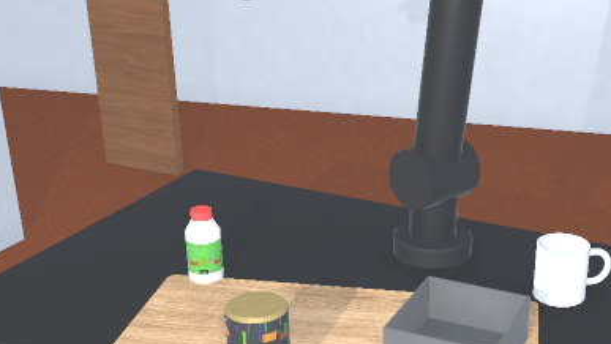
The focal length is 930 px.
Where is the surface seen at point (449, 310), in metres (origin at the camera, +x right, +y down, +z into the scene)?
(0.194, 0.188, 1.241)

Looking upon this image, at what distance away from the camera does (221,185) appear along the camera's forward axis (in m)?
1.753

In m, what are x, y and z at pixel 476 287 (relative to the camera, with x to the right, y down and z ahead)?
(0.225, 0.154, 1.209)

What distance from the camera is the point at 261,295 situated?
111.5cm

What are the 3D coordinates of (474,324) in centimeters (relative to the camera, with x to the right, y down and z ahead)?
(22.7, 20.6, 122.8)

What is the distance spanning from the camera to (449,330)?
1225mm

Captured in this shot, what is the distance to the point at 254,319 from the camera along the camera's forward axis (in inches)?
41.91

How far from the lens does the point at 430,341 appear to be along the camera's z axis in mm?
1093

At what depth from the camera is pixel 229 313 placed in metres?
1.080

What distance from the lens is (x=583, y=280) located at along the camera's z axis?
127.4cm

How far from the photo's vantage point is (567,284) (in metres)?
1.265

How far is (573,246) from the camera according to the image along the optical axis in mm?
1315
